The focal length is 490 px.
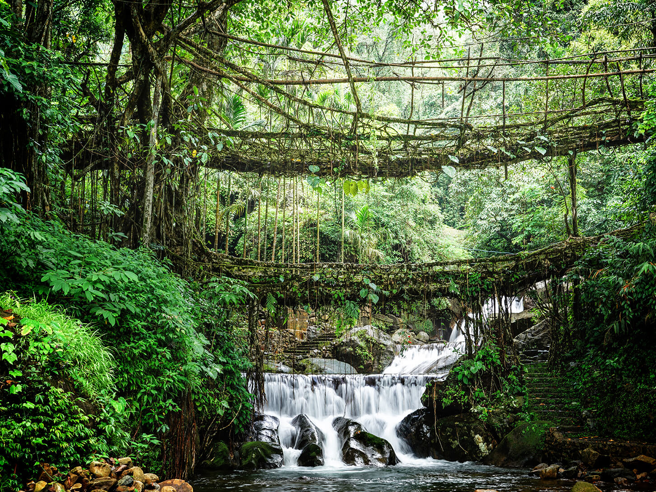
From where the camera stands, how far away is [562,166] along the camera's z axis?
50.1 ft

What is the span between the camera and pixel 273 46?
263 inches

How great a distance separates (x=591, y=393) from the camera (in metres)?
9.60

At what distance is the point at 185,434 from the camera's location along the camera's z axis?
7278 millimetres

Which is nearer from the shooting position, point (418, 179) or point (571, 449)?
point (571, 449)

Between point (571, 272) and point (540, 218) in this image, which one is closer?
point (571, 272)

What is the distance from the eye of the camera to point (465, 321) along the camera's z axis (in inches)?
455

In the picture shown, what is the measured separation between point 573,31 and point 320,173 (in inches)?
417

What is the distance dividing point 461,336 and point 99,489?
15.9 m

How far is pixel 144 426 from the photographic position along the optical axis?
6314mm

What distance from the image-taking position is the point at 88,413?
4.29 metres

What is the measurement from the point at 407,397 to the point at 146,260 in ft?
29.1

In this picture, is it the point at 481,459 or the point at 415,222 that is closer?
the point at 481,459

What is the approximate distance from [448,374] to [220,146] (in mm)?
7875

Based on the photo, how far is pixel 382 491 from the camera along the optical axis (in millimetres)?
7617

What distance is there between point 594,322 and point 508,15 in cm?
659

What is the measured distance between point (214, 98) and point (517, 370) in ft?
30.0

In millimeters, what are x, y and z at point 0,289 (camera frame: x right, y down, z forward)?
(-3149, 417, 4834)

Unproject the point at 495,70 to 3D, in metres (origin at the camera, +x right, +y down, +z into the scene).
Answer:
(8.56, -8.93, 24.46)

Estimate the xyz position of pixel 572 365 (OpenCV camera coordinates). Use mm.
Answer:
(5415, 2653, 10515)

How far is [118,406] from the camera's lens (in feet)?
14.9

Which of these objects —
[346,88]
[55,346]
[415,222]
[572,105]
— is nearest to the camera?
[55,346]

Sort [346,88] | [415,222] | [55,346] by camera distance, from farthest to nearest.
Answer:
[415,222] → [346,88] → [55,346]
